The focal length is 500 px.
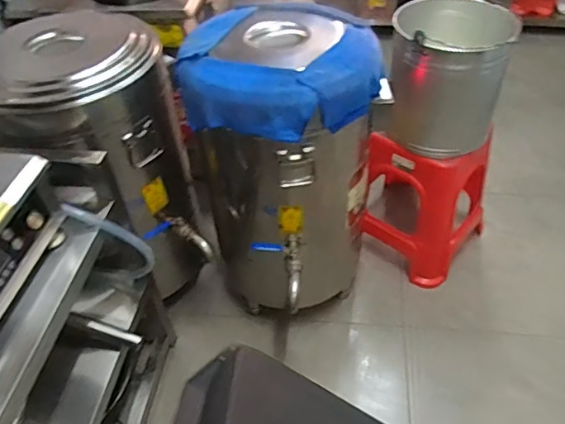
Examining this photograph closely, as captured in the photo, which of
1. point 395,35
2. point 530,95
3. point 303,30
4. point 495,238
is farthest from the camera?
point 530,95

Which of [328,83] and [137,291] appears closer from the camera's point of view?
[328,83]

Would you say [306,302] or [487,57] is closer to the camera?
[487,57]

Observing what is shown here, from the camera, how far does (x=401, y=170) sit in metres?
1.51

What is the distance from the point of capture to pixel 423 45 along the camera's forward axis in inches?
45.59

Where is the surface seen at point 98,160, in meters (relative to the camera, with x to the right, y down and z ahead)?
(-0.376, -0.108, 1.045)

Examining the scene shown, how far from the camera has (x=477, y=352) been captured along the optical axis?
5.138 ft

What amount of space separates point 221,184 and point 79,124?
0.36m

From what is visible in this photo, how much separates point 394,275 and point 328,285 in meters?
0.32

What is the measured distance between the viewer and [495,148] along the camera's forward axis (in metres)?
2.51

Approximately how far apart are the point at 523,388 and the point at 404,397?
36.5 centimetres

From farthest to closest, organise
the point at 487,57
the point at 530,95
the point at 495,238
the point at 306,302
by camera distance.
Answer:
1. the point at 530,95
2. the point at 495,238
3. the point at 306,302
4. the point at 487,57

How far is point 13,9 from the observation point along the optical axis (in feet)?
4.64

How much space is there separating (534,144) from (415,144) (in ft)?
4.17

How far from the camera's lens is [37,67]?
1152mm

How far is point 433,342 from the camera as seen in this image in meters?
1.59

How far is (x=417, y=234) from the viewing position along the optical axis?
1.59 m

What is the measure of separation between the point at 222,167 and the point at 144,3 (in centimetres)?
57.9

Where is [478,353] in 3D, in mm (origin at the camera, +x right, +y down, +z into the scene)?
(613, 435, 1565)

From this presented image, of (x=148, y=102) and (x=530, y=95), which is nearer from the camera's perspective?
(x=148, y=102)

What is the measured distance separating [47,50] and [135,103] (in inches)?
9.45

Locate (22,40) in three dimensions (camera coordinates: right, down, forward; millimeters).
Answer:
(-596, -398, 1159)

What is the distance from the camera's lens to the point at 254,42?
43.83 inches
